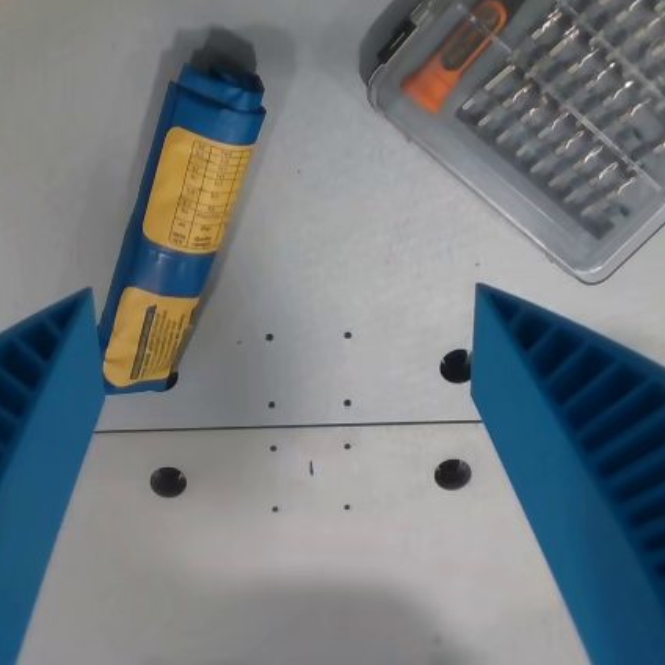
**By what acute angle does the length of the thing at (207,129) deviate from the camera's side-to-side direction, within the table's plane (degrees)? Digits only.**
70

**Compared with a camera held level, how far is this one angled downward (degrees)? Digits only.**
62

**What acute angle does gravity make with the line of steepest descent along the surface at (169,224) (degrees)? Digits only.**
82

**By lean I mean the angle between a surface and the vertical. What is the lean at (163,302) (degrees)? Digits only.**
78

